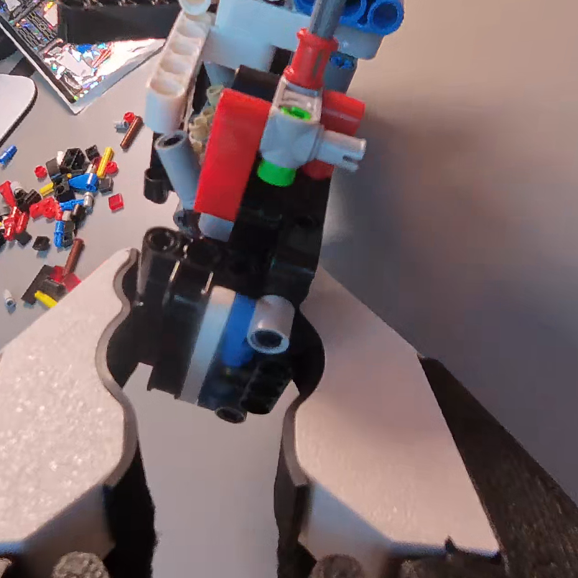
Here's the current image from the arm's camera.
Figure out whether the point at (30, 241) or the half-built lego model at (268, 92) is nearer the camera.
The half-built lego model at (268, 92) is nearer the lens.
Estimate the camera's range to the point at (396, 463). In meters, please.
0.076 m.
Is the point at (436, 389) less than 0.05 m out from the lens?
No.
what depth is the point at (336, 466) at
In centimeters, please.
The depth is 7.4 cm.
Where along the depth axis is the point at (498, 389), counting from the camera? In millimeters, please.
I'd say 189 mm.
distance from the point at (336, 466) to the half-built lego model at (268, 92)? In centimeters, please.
6.4 cm or so.
